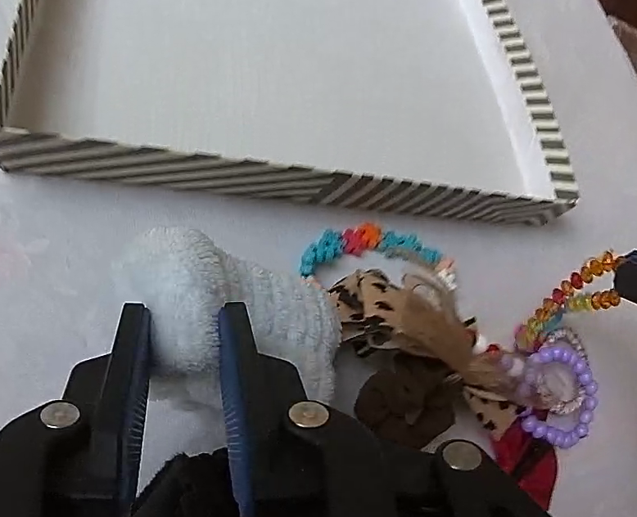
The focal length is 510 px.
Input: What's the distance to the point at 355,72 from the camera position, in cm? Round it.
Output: 29cm
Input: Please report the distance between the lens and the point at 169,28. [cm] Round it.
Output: 25cm
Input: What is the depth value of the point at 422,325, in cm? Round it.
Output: 18cm
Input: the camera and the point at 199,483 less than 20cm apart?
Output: Yes
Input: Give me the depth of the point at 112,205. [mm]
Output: 202mm
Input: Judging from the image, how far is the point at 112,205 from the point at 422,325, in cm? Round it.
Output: 14cm
